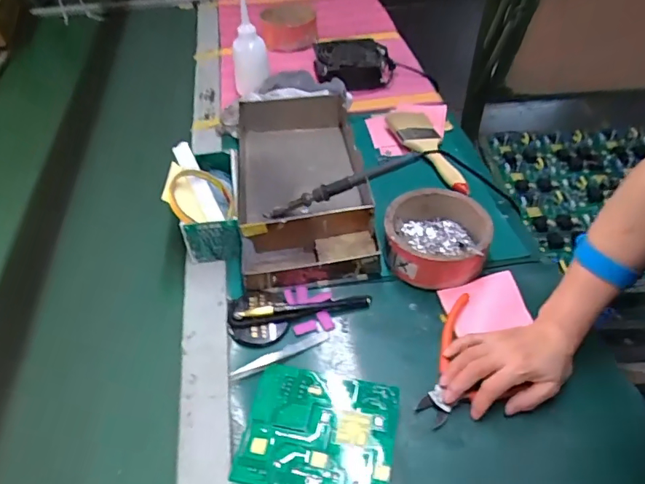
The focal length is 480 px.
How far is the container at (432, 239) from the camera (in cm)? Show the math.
Edges: (384, 230), (494, 230)
Physical size across the view ~ 13.3 cm
Apparent size = 494 - 384 = 110 px
Depth = focal length * physical size / apparent size = 480 * 13.3 / 110 = 58.0 cm
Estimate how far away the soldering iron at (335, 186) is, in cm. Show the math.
Edges: (267, 217), (414, 153)
Physical size across the view ~ 20.8 cm
Apparent size = sqrt((414 - 267)**2 + (217 - 153)**2) = 160 px
Depth = focal length * physical size / apparent size = 480 * 20.8 / 160 = 62.4 cm
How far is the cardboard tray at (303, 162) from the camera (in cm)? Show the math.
Edges: (308, 97), (308, 283)
Physical size across the view ~ 25.3 cm
Apparent size = 283 - 97 = 186 px
Depth = focal length * physical size / apparent size = 480 * 25.3 / 186 = 65.3 cm
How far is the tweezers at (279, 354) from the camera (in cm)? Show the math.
Edges: (229, 378), (329, 333)
Physical size across the view ~ 11.4 cm
Apparent size = sqrt((329 - 229)**2 + (378 - 333)**2) = 110 px
Depth = focal length * physical size / apparent size = 480 * 11.4 / 110 = 49.7 cm
